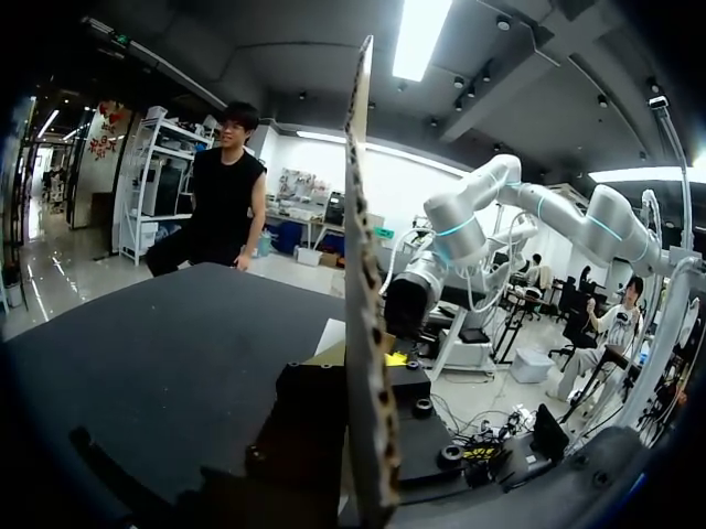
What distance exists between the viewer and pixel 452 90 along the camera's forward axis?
2682 millimetres

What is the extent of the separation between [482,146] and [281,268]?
4.752 meters

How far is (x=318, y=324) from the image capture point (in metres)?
0.505

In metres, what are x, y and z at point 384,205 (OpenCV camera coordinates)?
(0.626, -1.135, 4.867)

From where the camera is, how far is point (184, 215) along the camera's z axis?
266.5cm

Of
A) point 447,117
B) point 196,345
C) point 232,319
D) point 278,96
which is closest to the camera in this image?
point 196,345

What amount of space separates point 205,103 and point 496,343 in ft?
18.821

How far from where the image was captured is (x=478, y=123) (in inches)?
133.81

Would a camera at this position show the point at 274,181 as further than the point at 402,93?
Yes

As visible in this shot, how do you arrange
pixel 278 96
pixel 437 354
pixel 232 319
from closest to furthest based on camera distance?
pixel 232 319
pixel 437 354
pixel 278 96

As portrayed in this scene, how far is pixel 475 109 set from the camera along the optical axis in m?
2.497

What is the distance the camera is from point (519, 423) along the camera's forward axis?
3.189 ft

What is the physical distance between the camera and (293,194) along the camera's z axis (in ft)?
16.132

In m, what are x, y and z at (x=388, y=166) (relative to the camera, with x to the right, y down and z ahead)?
(0.734, -1.999, 4.772)

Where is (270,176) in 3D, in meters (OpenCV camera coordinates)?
(-1.947, -1.892, 4.916)

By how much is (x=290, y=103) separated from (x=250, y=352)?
5352mm

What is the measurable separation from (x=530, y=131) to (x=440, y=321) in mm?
3738

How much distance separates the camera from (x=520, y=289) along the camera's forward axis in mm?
1728

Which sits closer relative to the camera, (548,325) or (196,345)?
(196,345)

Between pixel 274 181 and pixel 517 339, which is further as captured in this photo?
pixel 274 181

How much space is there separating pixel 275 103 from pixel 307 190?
87.98 inches

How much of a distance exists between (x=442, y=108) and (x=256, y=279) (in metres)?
4.290

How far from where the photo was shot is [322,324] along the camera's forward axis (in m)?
0.514
